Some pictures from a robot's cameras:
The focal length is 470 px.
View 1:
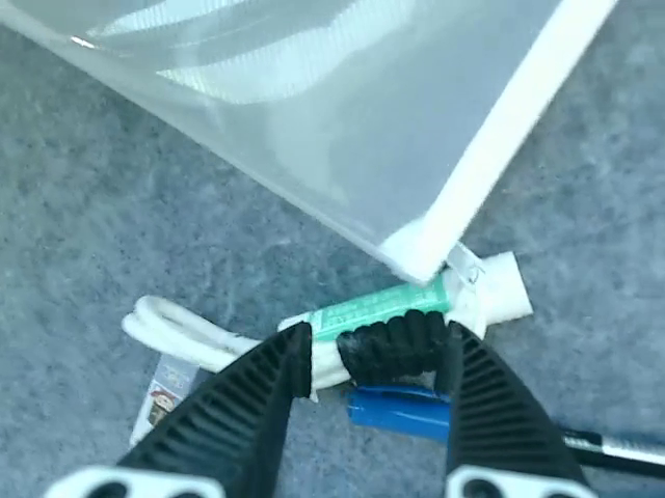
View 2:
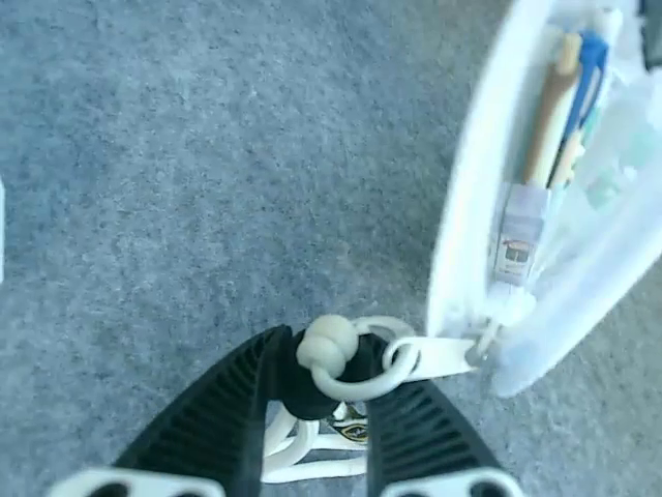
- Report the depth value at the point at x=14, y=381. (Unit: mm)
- Around 160 millimetres.
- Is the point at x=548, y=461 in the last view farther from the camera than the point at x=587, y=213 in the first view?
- Yes.
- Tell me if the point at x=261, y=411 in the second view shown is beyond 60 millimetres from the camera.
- Yes.
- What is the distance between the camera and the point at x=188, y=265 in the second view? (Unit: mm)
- Around 204 millimetres.
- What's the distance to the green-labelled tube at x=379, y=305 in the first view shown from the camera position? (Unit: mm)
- Around 152 millimetres.
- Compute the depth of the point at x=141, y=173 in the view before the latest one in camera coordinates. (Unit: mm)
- Around 182 millimetres.
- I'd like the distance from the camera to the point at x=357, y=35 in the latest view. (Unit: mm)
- Around 321 millimetres.
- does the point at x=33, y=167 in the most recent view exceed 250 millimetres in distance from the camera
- No.
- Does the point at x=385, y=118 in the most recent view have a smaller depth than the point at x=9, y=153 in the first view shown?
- No.
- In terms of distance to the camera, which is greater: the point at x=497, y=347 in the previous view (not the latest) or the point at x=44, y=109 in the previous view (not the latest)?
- The point at x=44, y=109 in the previous view (not the latest).
